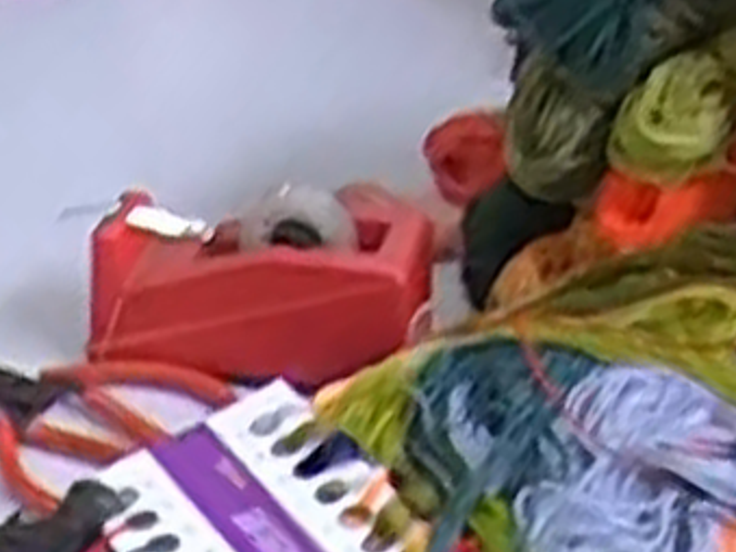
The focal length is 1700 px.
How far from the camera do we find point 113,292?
0.759 metres

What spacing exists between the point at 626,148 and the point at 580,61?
0.044 m

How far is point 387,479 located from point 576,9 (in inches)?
9.45

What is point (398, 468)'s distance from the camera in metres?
0.576

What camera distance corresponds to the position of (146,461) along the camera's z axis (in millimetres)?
586

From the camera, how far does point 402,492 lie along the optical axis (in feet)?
1.853

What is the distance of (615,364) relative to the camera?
1.986 ft

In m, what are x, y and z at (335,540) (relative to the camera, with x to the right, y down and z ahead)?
(-0.011, 0.085, 0.554)

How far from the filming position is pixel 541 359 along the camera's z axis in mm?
603

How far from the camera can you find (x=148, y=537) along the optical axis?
0.557 metres

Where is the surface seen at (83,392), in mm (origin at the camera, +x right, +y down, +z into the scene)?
(-127, 52, 755)

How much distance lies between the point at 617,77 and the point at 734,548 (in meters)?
0.234

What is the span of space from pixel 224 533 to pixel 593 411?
13.3 cm

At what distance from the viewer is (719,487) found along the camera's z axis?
0.564 metres

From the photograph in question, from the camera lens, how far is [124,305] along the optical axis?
760 mm

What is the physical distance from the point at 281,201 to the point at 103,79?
43.3 centimetres

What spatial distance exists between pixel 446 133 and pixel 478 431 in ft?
1.126

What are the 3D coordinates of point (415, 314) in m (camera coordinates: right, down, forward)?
(0.020, 0.016, 0.722)
